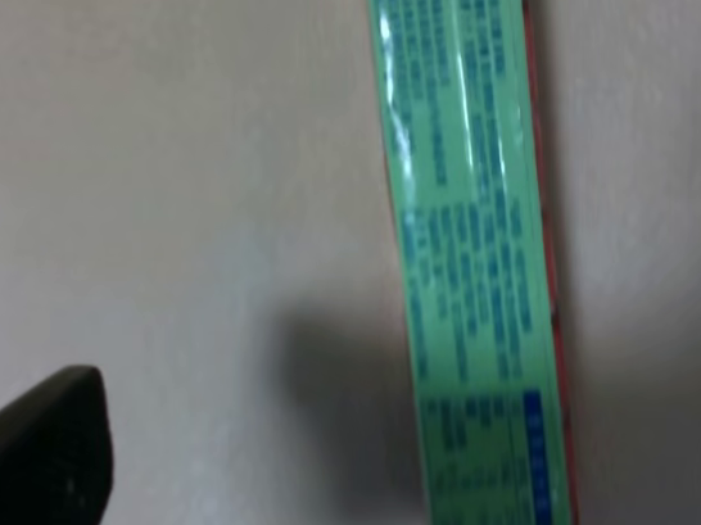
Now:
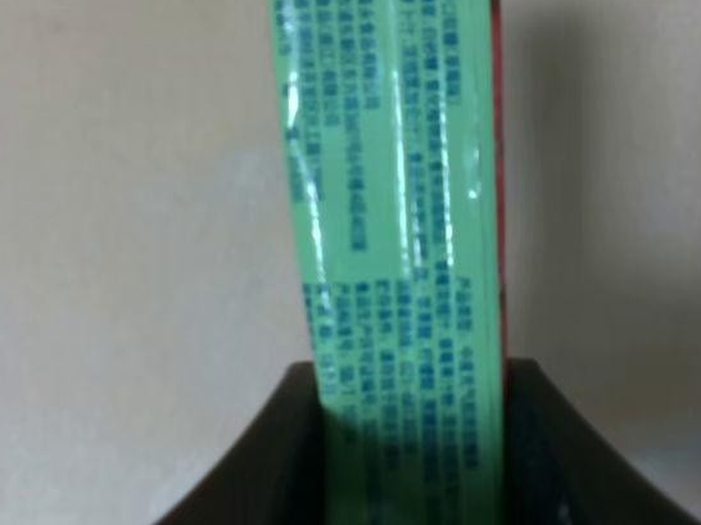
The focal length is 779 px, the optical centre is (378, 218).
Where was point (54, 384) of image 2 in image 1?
out of view
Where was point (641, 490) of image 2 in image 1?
on the gripper
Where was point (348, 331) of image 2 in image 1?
moved
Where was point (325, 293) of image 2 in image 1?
moved
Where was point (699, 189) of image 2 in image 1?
out of view
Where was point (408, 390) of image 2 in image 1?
moved
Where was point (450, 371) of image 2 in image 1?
moved
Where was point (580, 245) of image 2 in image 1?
[671, 327]
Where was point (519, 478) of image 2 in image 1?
on the gripper
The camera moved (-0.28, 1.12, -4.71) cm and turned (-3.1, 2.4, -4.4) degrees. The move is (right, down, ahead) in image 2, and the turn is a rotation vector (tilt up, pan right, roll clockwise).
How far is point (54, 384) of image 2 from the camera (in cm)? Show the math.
Match in image 1: out of view, so can't triangulate
Depth by eye ~ 23.4 cm
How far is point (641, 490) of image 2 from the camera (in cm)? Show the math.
Match in image 1: it moves with the camera, so can't triangulate
Depth by eye ~ 7.7 cm
